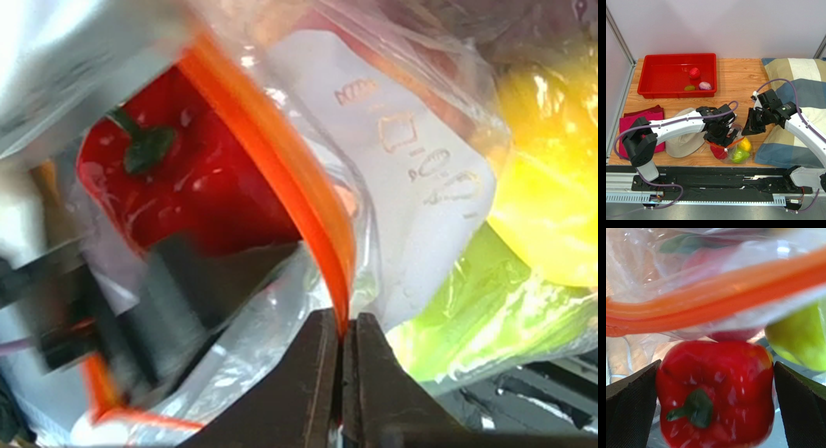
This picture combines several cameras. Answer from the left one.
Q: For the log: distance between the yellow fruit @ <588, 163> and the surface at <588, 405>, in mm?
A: 173 mm.
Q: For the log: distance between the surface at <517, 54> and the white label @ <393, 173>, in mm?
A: 59 mm.
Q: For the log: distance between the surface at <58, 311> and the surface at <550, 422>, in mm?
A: 245 mm.
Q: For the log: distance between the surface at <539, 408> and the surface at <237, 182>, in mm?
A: 204 mm.
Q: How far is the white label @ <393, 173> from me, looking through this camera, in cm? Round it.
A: 15 cm.
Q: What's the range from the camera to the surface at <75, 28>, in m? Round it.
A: 0.09 m.
